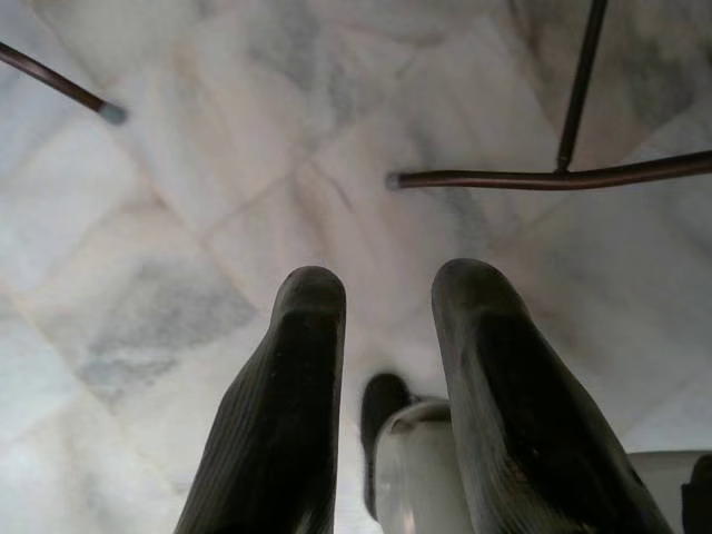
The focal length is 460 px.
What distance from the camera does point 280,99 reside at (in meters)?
0.676

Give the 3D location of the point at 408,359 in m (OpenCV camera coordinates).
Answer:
(0.071, 0.135, 0.649)

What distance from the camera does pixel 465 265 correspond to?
10.2 centimetres

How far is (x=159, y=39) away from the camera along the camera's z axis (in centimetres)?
67.7

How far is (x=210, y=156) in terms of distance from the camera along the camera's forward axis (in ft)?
2.177

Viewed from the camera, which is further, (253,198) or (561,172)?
(253,198)

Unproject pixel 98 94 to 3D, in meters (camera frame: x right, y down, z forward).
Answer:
(-0.384, -0.253, 0.666)

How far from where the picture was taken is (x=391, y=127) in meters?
0.679

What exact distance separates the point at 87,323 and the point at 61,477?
212 millimetres

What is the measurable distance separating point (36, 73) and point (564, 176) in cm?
67.7

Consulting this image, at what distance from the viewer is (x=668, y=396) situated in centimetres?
68.8

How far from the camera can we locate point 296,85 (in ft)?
2.227

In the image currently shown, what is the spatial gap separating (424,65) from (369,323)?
400 mm

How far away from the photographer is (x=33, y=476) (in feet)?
2.026

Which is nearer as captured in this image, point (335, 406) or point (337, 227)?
point (335, 406)

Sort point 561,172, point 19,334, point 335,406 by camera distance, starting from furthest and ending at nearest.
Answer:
point 19,334 → point 561,172 → point 335,406

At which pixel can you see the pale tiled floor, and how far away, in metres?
(201, 167), 0.662 metres

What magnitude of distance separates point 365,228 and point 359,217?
0.018 meters
